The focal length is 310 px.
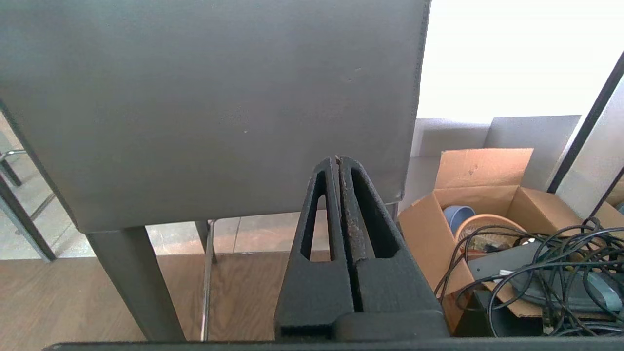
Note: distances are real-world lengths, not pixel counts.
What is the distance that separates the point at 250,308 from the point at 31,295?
0.64 m

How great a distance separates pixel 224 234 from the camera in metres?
1.06

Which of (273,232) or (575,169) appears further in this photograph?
(273,232)

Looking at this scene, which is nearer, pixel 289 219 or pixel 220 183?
pixel 220 183

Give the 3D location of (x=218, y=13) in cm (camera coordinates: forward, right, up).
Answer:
(23.6, -7.4, 12.4)

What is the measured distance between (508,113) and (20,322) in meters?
1.36

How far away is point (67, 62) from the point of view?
9.56 inches

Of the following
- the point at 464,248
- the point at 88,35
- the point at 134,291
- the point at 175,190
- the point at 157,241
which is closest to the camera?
the point at 88,35

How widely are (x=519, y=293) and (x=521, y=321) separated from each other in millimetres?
44

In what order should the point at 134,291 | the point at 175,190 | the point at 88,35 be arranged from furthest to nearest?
the point at 134,291, the point at 175,190, the point at 88,35

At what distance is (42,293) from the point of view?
2.885 ft

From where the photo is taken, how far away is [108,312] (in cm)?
83.4

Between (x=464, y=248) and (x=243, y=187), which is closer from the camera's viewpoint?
(x=243, y=187)

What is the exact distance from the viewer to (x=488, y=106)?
75.9 centimetres

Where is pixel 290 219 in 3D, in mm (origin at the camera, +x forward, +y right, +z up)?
(1115, -91, -151)

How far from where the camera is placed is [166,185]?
0.32 m

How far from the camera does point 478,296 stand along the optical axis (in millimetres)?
578

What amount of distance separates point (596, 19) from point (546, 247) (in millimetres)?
518

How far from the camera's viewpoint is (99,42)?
0.24m

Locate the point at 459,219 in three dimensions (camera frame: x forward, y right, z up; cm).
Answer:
(85.0, 39.2, -11.4)

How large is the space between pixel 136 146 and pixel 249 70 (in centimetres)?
13.1

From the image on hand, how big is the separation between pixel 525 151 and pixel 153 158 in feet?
2.83

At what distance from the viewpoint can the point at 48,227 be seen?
1087mm
